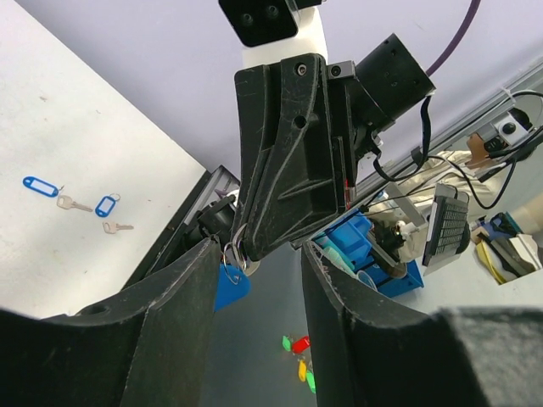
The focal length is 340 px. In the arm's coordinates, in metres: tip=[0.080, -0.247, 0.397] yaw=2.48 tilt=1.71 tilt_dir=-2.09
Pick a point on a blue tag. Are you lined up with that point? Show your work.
Blue tag: pixel (232, 287)
Spot straight below the gripper: (236, 262)
Offset right in the image ≈ 0.008 m
Offset up in the image ≈ -0.005 m
Image right, in the arm's axes = (cos(yaw), sin(yaw)) = (cos(2.48), sin(2.48)) = (-0.789, 0.614)
Image up, in the arm's axes = (-sin(yaw), cos(yaw)) = (-0.614, -0.789)
Move = offset right · image right + offset up · image up = 0.008 · (-0.789, 0.614) + (-0.005) · (-0.614, -0.789) = (-0.003, 0.009) m
Goal = tip + move = (0.080, -0.247) + (-0.003, 0.009) = (0.077, -0.238) m
Length of the move = √((-0.003)² + 0.009²) = 0.009 m
Lined up (within 0.02 m)? 0.009 < 0.02, so yes
